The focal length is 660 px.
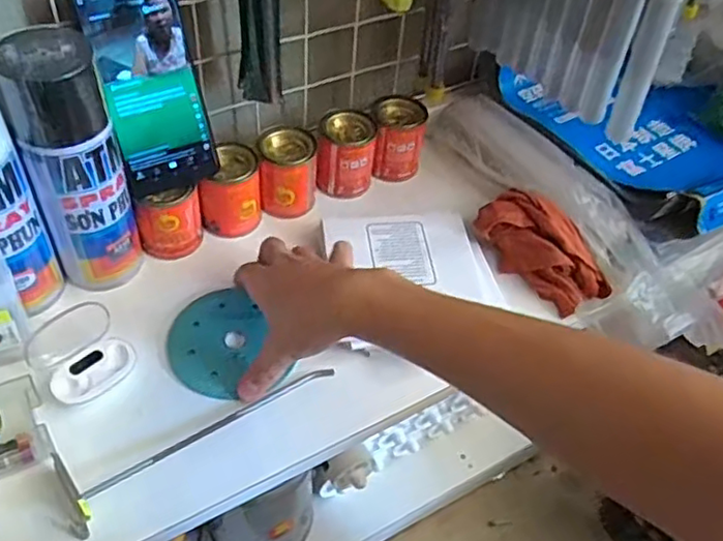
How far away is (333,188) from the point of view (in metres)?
0.639

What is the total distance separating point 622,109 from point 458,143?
17.8 centimetres

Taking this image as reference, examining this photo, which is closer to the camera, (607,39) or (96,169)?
(96,169)

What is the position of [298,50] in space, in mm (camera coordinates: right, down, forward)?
(-59, -205, 607)

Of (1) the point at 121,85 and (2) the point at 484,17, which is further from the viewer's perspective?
(2) the point at 484,17

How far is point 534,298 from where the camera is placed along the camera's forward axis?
58.3 cm

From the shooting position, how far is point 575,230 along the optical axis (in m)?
0.578

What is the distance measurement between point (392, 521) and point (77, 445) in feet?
1.427

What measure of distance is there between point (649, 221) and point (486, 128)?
18.5 cm

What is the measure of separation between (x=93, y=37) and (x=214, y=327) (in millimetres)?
235

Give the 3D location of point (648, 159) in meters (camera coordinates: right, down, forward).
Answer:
(0.279, -0.108, 0.648)

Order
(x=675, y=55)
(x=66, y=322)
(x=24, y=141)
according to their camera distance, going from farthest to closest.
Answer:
(x=675, y=55)
(x=66, y=322)
(x=24, y=141)

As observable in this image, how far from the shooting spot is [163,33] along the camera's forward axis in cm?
49.1

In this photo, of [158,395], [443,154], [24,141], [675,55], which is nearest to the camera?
[24,141]

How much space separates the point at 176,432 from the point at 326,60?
0.382m

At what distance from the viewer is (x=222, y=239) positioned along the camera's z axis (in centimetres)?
58.7

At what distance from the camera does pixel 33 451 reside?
1.441ft

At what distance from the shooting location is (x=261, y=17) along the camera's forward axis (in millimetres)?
499

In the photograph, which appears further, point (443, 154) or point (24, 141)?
point (443, 154)

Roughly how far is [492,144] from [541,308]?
0.605 ft

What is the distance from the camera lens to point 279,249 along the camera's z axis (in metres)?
0.508

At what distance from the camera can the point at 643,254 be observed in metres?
0.583

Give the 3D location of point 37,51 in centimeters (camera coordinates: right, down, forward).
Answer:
(-20.4, -13.8, 40.8)
